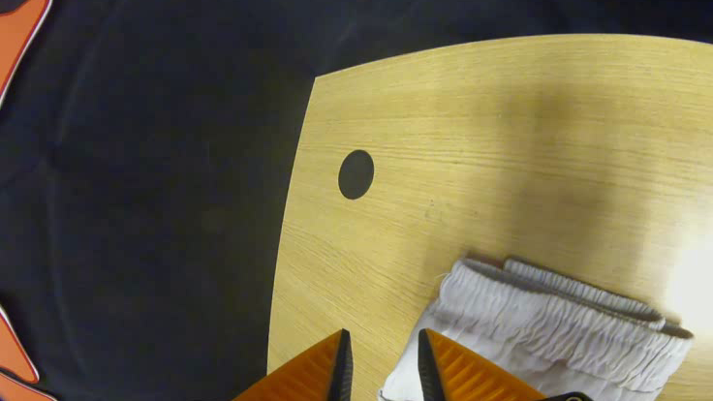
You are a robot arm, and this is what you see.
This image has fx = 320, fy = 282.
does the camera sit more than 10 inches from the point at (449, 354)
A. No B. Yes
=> A
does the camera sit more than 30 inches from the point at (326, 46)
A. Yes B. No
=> B
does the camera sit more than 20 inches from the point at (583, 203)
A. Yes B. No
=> B
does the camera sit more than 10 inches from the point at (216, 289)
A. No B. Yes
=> B
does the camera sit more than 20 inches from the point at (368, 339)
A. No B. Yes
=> A
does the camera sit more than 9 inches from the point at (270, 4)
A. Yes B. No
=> A
